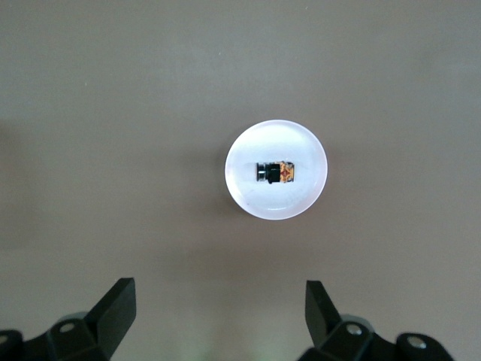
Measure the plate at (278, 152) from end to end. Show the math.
True span ≈ 18.5 cm
Endpoints: (225, 169), (327, 169)
Span in pixels = 327 − 225 = 102 px
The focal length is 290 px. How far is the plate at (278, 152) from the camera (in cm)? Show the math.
Depth = focal length × true span / span in pixels = 290 × 18.5 / 102 = 52.6 cm
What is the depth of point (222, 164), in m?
0.541
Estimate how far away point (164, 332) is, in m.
0.630
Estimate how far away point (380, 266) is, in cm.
58.7
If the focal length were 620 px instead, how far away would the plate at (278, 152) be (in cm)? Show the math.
Depth = focal length × true span / span in pixels = 620 × 18.5 / 102 = 112.5 cm
